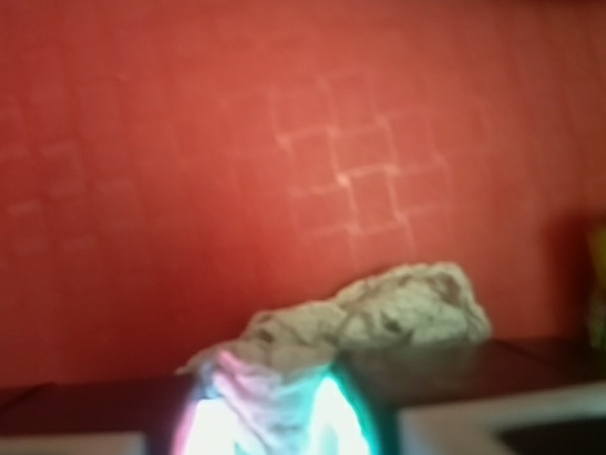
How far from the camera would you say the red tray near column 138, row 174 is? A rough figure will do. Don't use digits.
Seven centimetres.
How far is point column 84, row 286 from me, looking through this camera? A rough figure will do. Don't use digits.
Seven centimetres.
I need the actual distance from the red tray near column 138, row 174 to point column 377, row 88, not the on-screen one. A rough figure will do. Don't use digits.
Four centimetres.
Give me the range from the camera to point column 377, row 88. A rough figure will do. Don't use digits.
Eight centimetres.
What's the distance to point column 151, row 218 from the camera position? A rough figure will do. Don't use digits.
Seven centimetres.
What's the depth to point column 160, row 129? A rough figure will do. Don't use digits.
Seven centimetres.
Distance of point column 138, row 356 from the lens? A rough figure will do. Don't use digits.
Seven centimetres.
